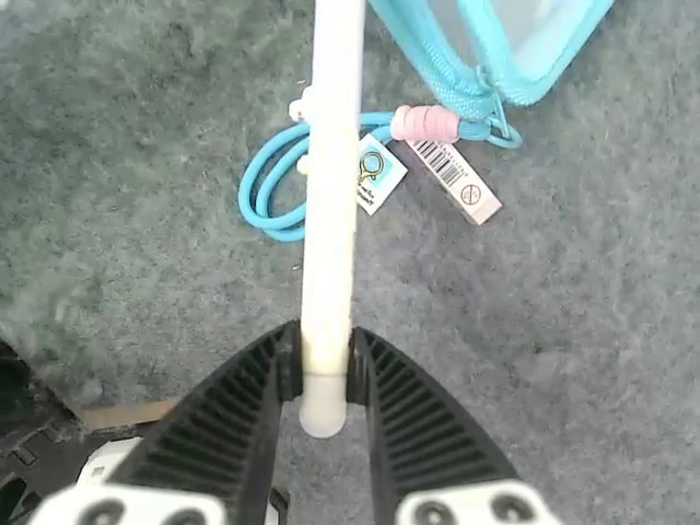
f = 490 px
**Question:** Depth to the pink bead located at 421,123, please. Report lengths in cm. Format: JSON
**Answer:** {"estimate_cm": 22.7}

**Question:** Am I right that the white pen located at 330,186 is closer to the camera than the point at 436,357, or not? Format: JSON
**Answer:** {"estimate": true}

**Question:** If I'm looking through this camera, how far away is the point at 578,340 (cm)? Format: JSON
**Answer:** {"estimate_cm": 28.1}

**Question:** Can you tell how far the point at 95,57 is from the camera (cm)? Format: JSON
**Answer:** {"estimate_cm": 22.1}

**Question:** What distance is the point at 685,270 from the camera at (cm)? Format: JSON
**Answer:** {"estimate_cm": 28.6}

